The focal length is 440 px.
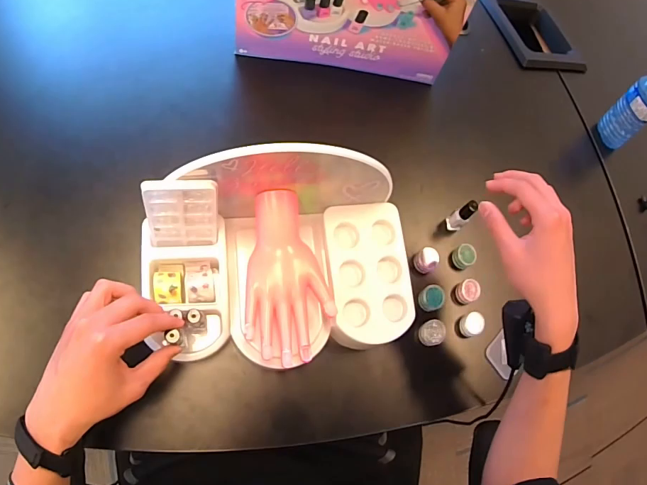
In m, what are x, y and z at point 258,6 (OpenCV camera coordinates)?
(-0.072, -0.303, 0.499)

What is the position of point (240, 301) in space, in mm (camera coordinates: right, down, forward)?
(-85, 62, 446)

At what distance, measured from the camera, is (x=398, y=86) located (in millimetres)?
641

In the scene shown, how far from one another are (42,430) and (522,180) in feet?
1.598

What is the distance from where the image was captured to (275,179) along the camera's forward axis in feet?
1.455

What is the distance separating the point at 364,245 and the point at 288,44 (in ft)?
1.003

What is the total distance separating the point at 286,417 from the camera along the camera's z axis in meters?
0.451

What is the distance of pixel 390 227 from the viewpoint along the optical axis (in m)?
0.492

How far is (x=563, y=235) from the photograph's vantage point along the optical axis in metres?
0.356

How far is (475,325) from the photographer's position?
0.514 meters

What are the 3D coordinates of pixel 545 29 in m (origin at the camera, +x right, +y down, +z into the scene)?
(0.531, -0.439, 0.807)

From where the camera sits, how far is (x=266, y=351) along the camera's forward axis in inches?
15.88

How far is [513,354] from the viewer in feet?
1.397

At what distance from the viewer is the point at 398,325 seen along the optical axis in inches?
18.34
